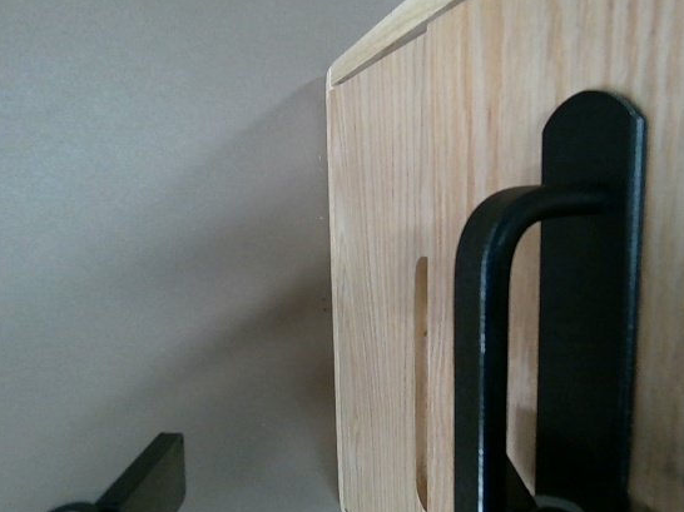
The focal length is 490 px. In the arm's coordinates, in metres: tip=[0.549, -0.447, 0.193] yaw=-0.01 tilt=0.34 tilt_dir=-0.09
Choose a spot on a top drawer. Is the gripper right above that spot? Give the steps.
Top drawer: pixel (381, 269)
Spot straight below the gripper: (250, 293)
Offset right in the picture ≈ 0.058 m
Offset up in the picture ≈ 0.030 m
Picture right, in the arm's axes = (cos(yaw), sin(yaw)) = (cos(-0.01), sin(-0.01)) = (1.000, -0.010)
Picture up, in the arm's axes = (-sin(yaw), cos(yaw)) = (0.010, 1.000)
Move = offset right · picture right + offset up · picture up = 0.058 · (1.000, -0.010) + 0.030 · (0.010, 1.000) = (0.058, 0.029) m
New position = tip + move = (0.549, -0.447) + (0.058, 0.029) = (0.607, -0.418) m
Distance to move = √(0.058² + 0.029²) = 0.065 m
Lined up (within 0.02 m)? 0.065 ≥ 0.02, so no
